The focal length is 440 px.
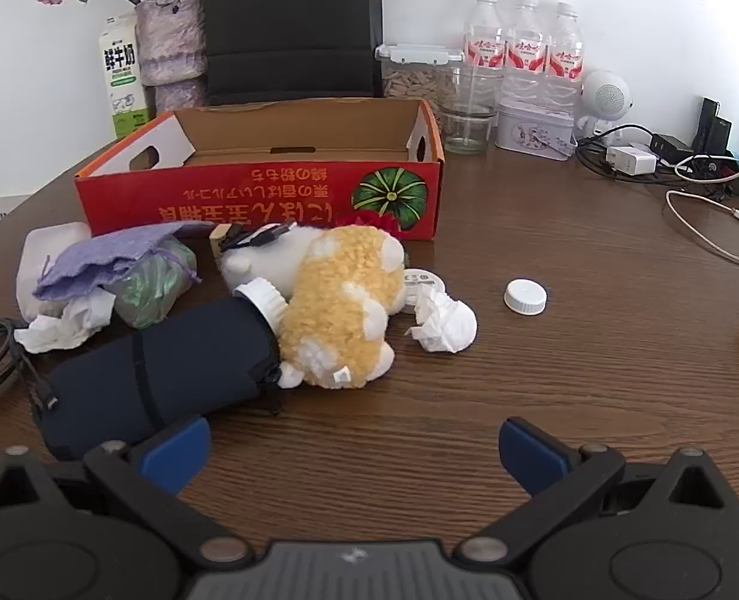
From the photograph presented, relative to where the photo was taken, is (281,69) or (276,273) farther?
(281,69)

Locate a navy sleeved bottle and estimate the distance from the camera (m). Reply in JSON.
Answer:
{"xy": [158, 379], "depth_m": 0.205}

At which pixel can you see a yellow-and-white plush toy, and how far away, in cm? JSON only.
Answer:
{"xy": [343, 301], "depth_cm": 22.3}

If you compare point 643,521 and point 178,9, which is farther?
point 178,9

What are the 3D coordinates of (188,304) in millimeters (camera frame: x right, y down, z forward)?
(-132, 3, 306)

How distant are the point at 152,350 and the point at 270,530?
114mm

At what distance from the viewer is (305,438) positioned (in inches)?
8.59

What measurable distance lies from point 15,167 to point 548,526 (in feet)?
4.399

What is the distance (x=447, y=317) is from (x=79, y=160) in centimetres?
99.4

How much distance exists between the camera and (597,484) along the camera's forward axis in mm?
69

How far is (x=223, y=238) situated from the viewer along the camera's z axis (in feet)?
1.038

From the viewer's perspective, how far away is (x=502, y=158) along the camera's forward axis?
54.8 centimetres

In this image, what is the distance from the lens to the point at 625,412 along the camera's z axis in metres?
0.226

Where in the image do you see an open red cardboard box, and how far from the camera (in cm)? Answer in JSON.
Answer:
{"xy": [259, 197], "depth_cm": 34.8}

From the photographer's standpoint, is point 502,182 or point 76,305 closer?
point 76,305

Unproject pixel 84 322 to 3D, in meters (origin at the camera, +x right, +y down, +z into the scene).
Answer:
(-0.183, 0.013, 0.243)

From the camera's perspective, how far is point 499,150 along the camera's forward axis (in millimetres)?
575

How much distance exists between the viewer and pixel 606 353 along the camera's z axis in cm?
26.5

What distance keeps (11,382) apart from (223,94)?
53.6cm

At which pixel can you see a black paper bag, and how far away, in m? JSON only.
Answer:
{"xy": [295, 9], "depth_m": 0.523}

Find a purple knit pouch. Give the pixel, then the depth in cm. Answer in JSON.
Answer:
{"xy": [110, 260], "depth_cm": 22.2}

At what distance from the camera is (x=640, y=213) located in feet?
1.455

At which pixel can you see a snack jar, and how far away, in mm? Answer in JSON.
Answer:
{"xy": [417, 71], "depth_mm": 556}
